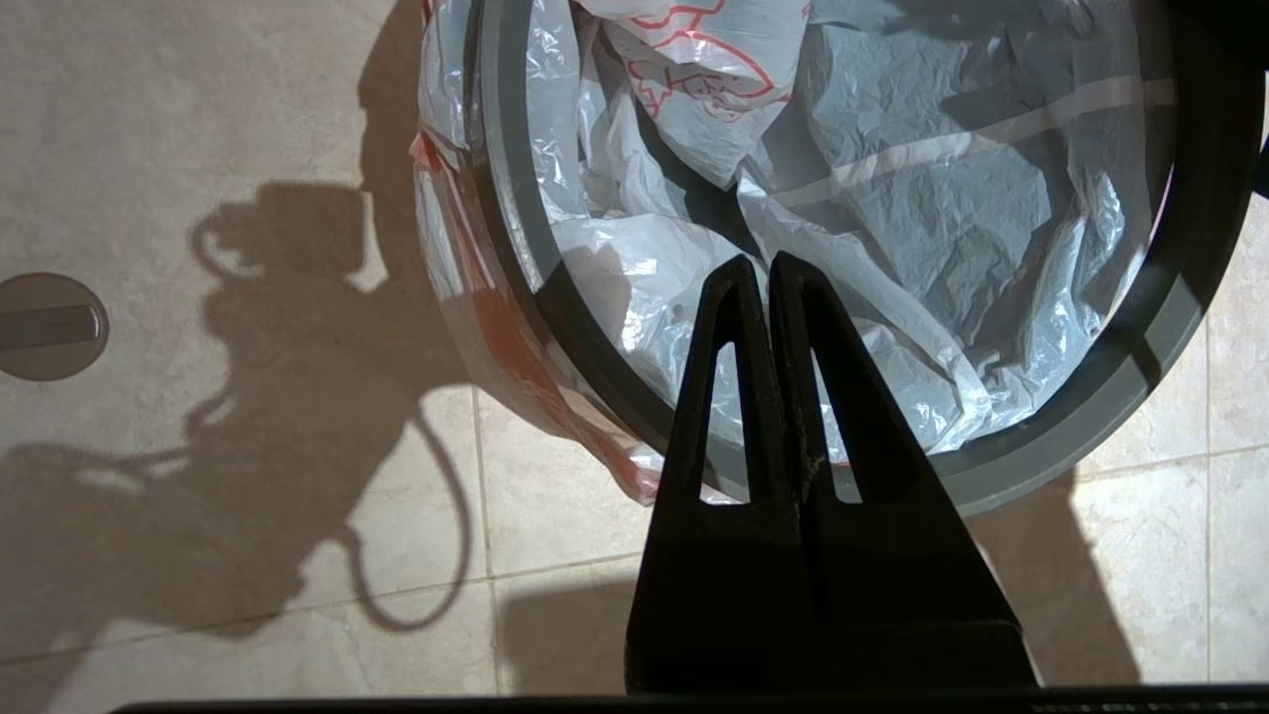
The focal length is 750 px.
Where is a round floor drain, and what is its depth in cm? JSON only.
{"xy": [39, 316], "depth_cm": 42.2}
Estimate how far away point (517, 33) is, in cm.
16.7
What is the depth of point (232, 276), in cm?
44.5
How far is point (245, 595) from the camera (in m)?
0.454
